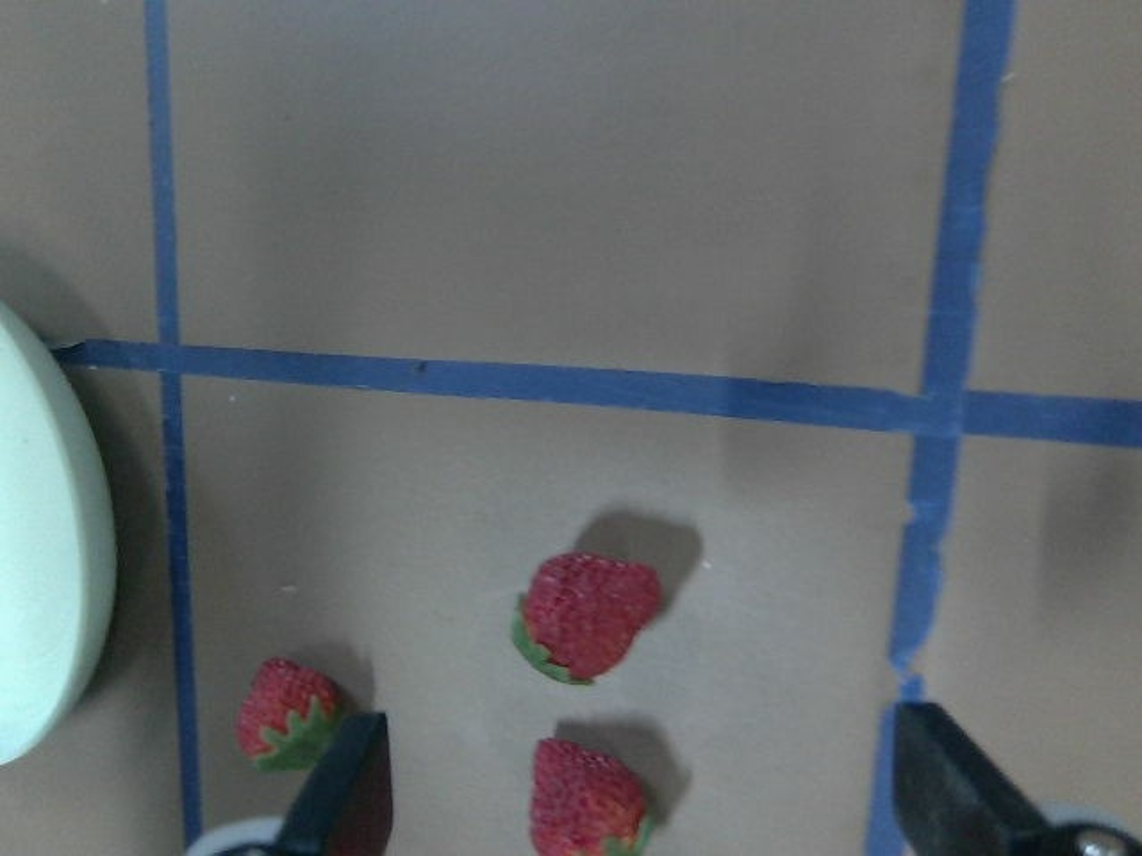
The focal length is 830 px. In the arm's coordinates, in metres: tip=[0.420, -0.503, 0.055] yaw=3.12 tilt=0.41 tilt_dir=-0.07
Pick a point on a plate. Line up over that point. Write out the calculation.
Plate: at (57, 534)
Where the gripper would land: (716, 632)
Offset right in the picture ≈ -0.244 m
Offset up in the picture ≈ 0.012 m
Picture right, in the arm's axes = (cos(yaw), sin(yaw)) = (cos(3.12), sin(3.12)) = (-1.000, 0.022)
Picture up, in the arm's axes = (-sin(yaw), cos(yaw)) = (-0.022, -1.000)
Move = offset right · picture right + offset up · picture up = -0.244 · (-1.000, 0.022) + 0.012 · (-0.022, -1.000) = (0.244, -0.017) m
Goal = tip + move = (0.420, -0.503) + (0.244, -0.017) = (0.664, -0.520) m
Length of the move = √(0.244² + (-0.017)²) = 0.245 m
Lined up before the move (within 0.02 m)? 0.245 ≥ 0.02, so no
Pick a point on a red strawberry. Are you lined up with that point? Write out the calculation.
Red strawberry: at (291, 708)
Where the gripper would land: (716, 632)
Offset right in the picture ≈ -0.125 m
Offset up in the picture ≈ -0.033 m
Picture right, in the arm's axes = (cos(yaw), sin(yaw)) = (cos(3.12), sin(3.12)) = (-1.000, 0.022)
Picture up, in the arm's axes = (-sin(yaw), cos(yaw)) = (-0.022, -1.000)
Move = offset right · picture right + offset up · picture up = -0.125 · (-1.000, 0.022) + (-0.033) · (-0.022, -1.000) = (0.126, 0.030) m
Goal = tip + move = (0.420, -0.503) + (0.126, 0.030) = (0.546, -0.473) m
Length of the move = √(0.126² + 0.030²) = 0.130 m
Lined up (within 0.02 m)? 0.130 ≥ 0.02, so no
